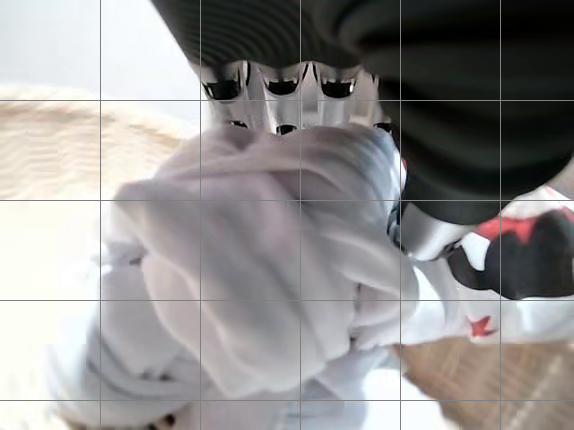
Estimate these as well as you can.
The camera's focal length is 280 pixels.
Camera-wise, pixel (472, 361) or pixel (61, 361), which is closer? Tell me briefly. That would be pixel (61, 361).
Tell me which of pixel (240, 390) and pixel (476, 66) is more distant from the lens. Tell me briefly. That would be pixel (240, 390).
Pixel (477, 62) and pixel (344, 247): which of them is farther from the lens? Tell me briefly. Pixel (344, 247) sits farther back.
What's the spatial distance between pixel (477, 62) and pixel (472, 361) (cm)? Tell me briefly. Approximately 15.8 cm.
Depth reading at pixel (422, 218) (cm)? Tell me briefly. Around 7.7 cm.
